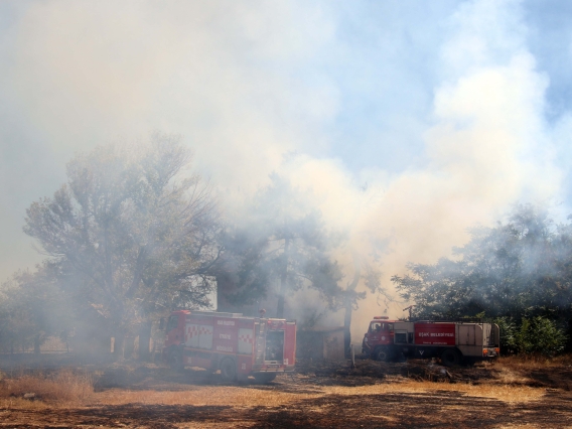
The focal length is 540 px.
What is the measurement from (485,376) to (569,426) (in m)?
12.8

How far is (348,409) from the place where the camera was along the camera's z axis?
1670 cm

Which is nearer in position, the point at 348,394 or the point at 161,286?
the point at 348,394

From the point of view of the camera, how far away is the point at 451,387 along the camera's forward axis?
23967mm

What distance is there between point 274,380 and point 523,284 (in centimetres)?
2223

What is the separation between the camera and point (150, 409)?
15819 millimetres

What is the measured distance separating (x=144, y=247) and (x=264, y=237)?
409 inches

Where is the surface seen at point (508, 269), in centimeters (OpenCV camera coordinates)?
(1623, 402, 3991)

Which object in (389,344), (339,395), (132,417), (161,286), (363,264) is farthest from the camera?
(363,264)

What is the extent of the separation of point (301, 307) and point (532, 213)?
18.6 meters

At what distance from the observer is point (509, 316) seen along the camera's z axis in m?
38.7

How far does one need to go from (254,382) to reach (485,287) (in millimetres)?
22602

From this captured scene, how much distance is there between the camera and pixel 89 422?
1322cm

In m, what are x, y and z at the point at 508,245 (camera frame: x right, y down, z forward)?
(16.08, 2.23, 39.56)

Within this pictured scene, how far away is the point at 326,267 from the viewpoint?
38.5 metres

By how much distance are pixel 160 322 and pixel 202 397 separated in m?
12.9

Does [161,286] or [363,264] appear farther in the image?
[363,264]

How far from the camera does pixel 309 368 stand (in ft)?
98.9

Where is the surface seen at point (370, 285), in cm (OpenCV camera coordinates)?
(696, 589, 4500)

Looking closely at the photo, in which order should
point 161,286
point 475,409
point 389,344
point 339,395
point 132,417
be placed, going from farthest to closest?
point 389,344, point 161,286, point 339,395, point 475,409, point 132,417

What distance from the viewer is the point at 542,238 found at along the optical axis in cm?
3983

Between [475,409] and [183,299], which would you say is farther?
[183,299]

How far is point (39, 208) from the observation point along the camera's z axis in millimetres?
28888
